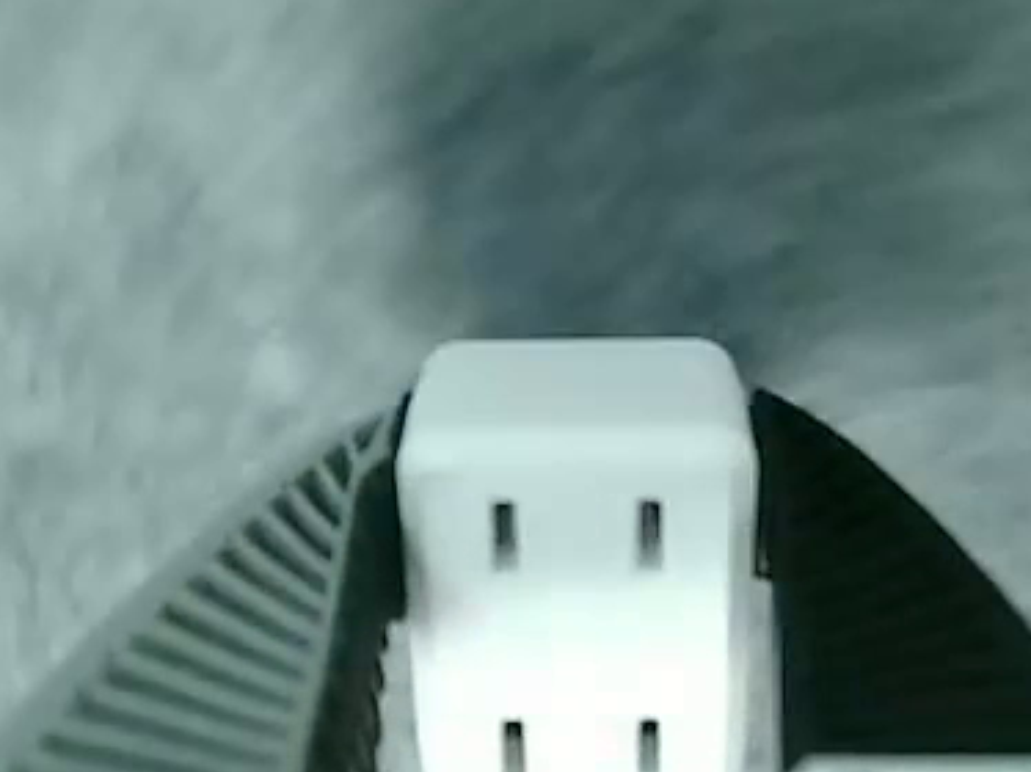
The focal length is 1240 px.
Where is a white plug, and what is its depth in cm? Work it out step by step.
Location: (574, 470)
Edges: (409, 614), (745, 614)
Apparent size = 745 - 409 = 336 px
True size ~ 3.0 cm
Depth = focal length * true size / apparent size = 1240 * 3.0 / 336 = 11.1 cm
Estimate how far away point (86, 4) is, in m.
0.126
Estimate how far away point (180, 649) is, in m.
0.090
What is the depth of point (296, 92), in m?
0.128
